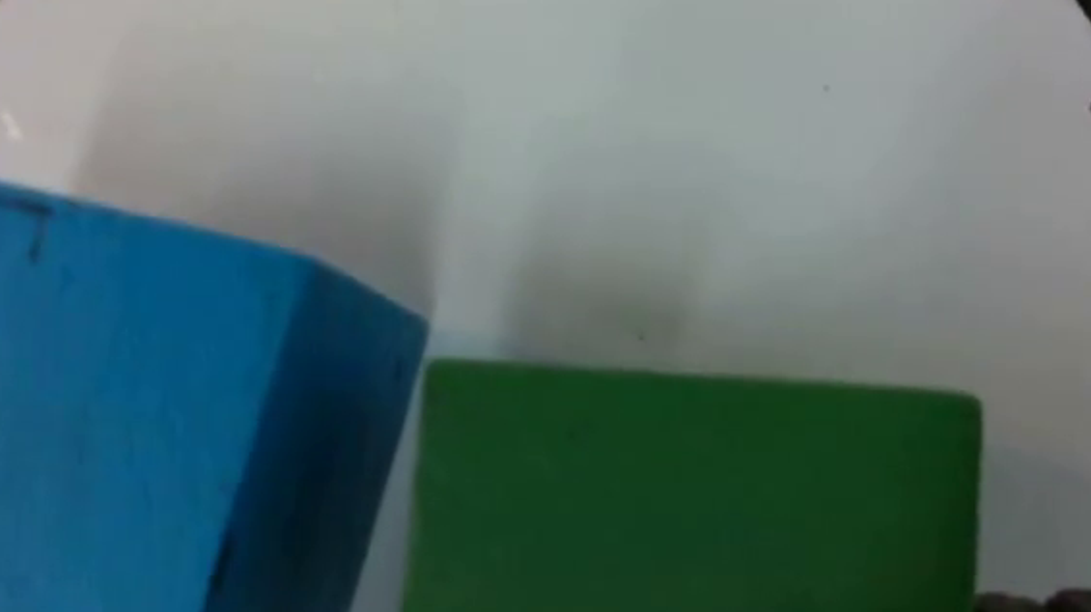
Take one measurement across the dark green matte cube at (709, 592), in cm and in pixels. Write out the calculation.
Real size ≈ 4.9 cm
Edges: (407, 575), (970, 607)
Size in pixels = √((970 - 407)² + (607 - 575)²) = 564 px
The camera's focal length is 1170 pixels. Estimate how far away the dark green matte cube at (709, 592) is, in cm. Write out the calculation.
Distance = focal length × real size / size in pixels = 1170 × 4.9 / 564 = 10.2 cm
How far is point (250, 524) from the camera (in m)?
0.117
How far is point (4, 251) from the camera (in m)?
0.117
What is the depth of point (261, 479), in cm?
11.7
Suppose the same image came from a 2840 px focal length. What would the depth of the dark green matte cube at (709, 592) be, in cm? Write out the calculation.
Distance = focal length × real size / size in pixels = 2840 × 4.9 / 564 = 24.7 cm
